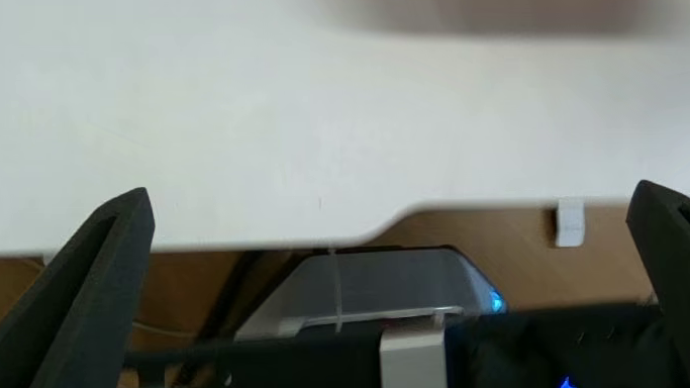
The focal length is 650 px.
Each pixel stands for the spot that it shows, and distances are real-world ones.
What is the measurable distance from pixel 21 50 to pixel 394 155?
25.5 centimetres

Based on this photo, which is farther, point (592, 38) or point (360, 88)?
point (592, 38)

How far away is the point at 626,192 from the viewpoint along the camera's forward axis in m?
0.55

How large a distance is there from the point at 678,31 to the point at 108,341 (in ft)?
2.01

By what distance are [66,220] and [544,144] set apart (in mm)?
359

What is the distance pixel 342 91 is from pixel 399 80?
1.81 inches

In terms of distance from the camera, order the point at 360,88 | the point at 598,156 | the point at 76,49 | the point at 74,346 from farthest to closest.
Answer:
the point at 598,156 > the point at 360,88 > the point at 76,49 > the point at 74,346

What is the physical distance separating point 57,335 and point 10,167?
1.181 ft

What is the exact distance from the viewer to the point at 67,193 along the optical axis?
0.41 meters

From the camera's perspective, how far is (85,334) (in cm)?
8.8

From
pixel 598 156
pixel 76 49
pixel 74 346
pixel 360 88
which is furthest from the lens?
pixel 598 156

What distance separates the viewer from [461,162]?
1.640 feet

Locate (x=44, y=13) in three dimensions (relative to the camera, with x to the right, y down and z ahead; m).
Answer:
(-0.189, -0.113, 0.419)

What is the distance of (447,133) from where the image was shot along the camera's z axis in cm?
49.9

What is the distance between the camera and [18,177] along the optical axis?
40.2 centimetres

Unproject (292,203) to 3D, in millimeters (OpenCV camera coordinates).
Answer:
(-36, 7, 454)

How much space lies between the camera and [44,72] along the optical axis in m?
0.41

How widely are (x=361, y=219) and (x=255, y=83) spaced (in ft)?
0.40

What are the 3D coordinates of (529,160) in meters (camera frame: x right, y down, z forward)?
(0.147, -0.026, 0.520)

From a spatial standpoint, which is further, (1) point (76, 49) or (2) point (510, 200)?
(2) point (510, 200)

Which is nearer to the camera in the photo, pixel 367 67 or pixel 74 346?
pixel 74 346

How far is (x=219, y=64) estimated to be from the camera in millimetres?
450

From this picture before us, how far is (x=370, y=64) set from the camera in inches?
19.10
